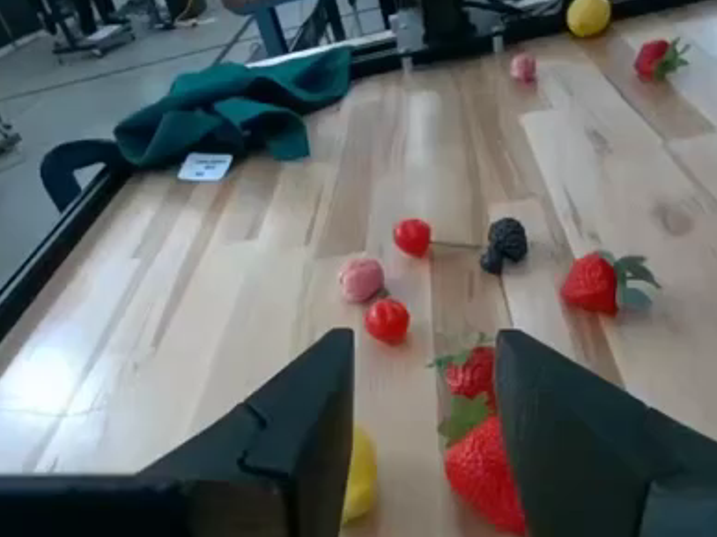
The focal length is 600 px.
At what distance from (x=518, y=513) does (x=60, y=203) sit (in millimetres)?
635

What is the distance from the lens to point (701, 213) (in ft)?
1.14

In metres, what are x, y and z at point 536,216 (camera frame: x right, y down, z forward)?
(0.117, -0.034, 0.387)

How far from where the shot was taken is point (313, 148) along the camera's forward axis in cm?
57.5

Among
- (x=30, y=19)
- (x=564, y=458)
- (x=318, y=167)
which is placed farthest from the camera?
(x=30, y=19)

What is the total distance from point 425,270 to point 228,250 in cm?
16.7

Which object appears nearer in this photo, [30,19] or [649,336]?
[649,336]

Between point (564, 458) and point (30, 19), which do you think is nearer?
point (564, 458)

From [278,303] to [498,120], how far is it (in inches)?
10.42

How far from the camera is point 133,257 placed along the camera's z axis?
493 mm

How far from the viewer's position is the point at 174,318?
0.41 m

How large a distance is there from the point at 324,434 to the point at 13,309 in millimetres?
475

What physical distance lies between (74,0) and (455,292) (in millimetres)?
5939

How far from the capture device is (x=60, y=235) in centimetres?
54.8

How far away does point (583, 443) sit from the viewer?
0.07 metres

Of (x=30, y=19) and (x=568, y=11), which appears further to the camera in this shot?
(x=30, y=19)

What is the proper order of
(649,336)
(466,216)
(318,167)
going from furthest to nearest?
(318,167) > (466,216) > (649,336)

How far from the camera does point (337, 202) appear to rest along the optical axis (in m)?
0.48

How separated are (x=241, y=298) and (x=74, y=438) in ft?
0.42

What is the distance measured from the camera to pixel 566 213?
0.38 meters

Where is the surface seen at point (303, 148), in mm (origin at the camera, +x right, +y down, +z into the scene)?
(-52, -116, 578)

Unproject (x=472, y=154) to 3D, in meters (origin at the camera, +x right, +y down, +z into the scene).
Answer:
(0.093, -0.093, 0.482)

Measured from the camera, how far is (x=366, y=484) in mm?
246
